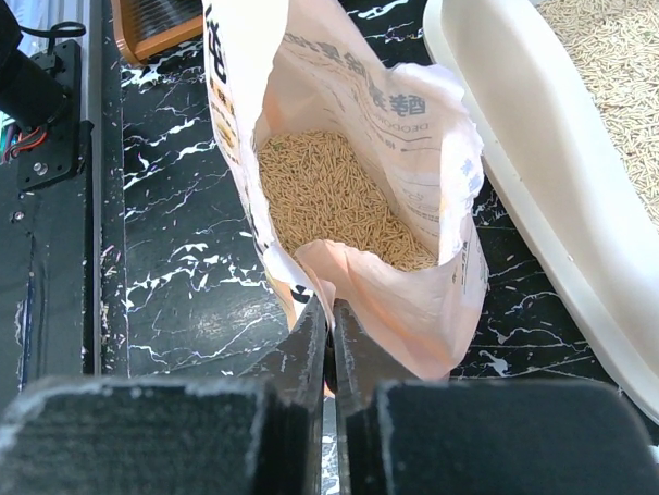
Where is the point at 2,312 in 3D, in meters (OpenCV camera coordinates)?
(-0.317, 0.063, 0.411)

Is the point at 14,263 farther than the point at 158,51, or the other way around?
the point at 158,51

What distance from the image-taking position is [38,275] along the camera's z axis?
41.8cm

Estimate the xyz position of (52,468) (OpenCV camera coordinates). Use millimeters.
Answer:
(-20, 16, 30)

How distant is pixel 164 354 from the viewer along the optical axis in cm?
35.6

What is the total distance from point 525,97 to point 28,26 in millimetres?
652

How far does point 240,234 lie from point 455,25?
9.08 inches

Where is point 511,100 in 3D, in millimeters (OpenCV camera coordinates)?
(98, -79, 228)

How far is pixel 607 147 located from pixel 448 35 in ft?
0.475

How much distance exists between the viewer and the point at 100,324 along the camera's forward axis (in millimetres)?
388

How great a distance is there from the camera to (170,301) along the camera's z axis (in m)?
0.372

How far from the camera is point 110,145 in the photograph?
0.461 meters

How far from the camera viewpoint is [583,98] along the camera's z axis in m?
0.190

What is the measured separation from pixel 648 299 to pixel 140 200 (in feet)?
1.348

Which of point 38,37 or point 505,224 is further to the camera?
point 38,37

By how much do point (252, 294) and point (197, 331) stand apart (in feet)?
0.185

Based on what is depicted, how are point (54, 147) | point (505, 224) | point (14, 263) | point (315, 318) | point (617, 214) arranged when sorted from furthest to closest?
point (54, 147) > point (14, 263) > point (505, 224) > point (617, 214) > point (315, 318)

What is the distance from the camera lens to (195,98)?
451 mm

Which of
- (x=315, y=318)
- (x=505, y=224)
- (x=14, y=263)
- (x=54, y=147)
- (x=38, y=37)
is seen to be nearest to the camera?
(x=315, y=318)

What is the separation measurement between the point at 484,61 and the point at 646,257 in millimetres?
138

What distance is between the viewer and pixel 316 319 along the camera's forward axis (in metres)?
0.109

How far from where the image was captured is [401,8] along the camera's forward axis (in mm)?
422

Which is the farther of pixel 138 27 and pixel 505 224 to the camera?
pixel 138 27
